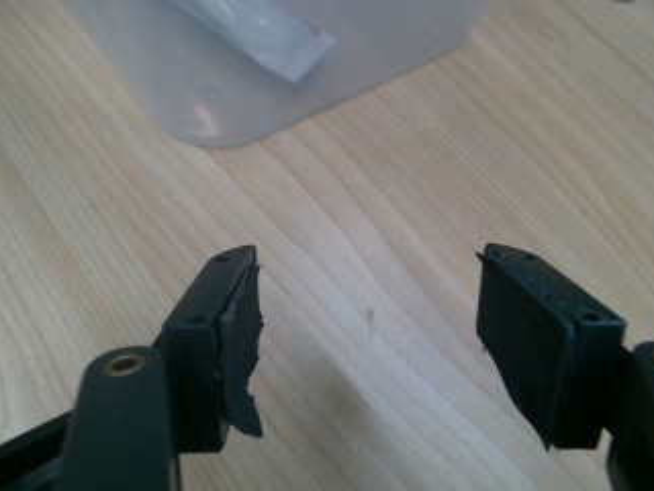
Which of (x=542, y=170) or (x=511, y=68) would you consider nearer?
(x=542, y=170)

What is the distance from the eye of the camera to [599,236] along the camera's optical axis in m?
0.190

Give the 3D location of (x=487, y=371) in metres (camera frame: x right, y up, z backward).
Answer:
(0.055, -0.043, -0.152)

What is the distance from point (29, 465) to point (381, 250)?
0.121 m

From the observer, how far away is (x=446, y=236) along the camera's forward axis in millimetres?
172

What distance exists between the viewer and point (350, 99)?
192 millimetres

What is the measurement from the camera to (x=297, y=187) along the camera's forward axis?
0.166m

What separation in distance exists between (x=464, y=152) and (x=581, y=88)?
9.5 cm

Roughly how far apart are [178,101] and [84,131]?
35 millimetres

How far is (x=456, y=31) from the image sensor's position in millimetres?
229

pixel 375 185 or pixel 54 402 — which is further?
pixel 375 185

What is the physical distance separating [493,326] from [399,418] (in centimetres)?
6.0

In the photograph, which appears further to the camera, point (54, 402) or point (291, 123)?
point (291, 123)

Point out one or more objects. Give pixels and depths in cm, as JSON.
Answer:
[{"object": "box", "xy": [250, 70], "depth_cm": 18.5}]

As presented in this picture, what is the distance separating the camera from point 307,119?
0.181 metres

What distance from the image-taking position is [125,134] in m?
0.159

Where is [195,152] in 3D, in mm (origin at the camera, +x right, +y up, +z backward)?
(-48, 34, -162)

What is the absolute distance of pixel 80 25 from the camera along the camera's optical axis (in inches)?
6.92
